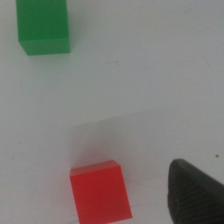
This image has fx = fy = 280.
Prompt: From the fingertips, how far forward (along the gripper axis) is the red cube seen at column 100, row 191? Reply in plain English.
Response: Ignoring sideways offset, the red cube seen at column 100, row 191 is ahead of the fingertips along the tool axis by 10.3 centimeters.

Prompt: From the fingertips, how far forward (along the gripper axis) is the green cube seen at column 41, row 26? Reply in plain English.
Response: Ignoring sideways offset, the green cube seen at column 41, row 26 is ahead of the fingertips along the tool axis by 16.4 centimeters.

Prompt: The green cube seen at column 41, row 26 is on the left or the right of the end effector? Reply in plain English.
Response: Relative to the end effector, the green cube seen at column 41, row 26 falls on the left.

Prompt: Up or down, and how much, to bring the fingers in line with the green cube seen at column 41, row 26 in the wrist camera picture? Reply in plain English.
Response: Relative to where the jaws point in the wrist view, the green cube seen at column 41, row 26 is 5.3 centimeters up.

